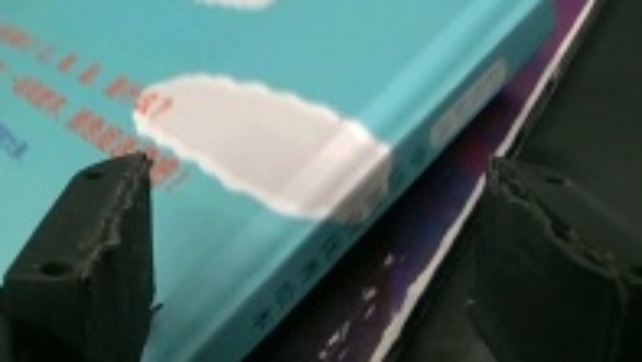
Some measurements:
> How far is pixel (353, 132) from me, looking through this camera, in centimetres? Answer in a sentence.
The camera is separated from pixel (353, 132) by 12.4 cm.
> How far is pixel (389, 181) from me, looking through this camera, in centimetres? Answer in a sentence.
The camera is separated from pixel (389, 181) by 11.5 cm.
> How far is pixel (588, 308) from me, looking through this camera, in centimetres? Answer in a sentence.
The camera is separated from pixel (588, 308) by 7.6 cm.
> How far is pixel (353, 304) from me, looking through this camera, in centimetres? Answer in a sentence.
The camera is separated from pixel (353, 304) by 12.4 cm.
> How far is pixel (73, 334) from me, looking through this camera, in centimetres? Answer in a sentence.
The camera is separated from pixel (73, 334) by 6.6 cm.
